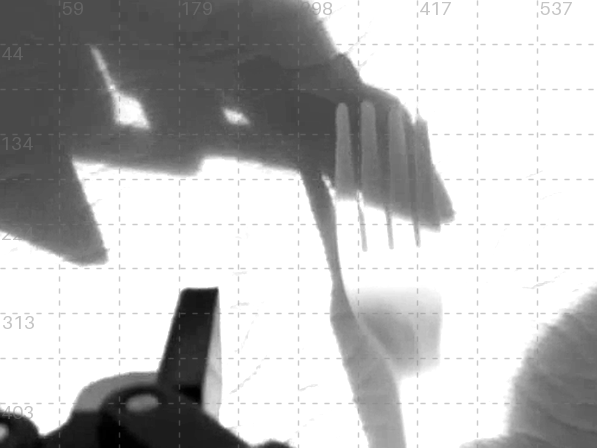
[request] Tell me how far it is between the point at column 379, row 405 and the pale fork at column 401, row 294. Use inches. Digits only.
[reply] 1.0
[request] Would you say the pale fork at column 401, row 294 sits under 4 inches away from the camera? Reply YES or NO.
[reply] NO
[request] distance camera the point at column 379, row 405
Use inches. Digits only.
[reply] 7.4
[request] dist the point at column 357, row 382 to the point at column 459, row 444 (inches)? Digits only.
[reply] 1.0
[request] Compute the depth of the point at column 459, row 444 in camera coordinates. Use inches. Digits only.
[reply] 7.4
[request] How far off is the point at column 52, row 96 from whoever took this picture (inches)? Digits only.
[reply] 8.1
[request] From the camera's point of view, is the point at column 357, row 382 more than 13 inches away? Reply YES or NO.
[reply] NO
